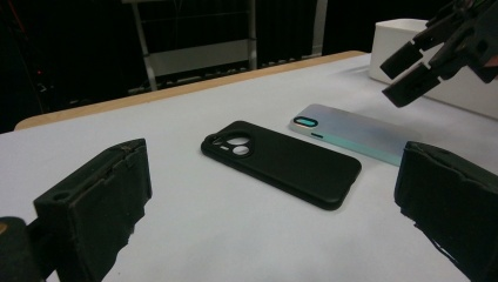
Q1. Need to know how long the black phone case near column 282, row 162 is before moving on. Use millimetres. Roughly is fine.
A1. 157 millimetres, roughly.

Q2. Checking: how far is the black phone case near column 282, row 162 from my camera right now, in millimetres? Roughly is fine.
A2. About 260 millimetres from the camera.

Q3. Tell me how far it is between the iridescent phone case near column 352, row 134 and the black phone case near column 282, row 162. Use millimetres. Roughly is fine.
A3. About 107 millimetres, straight-line.

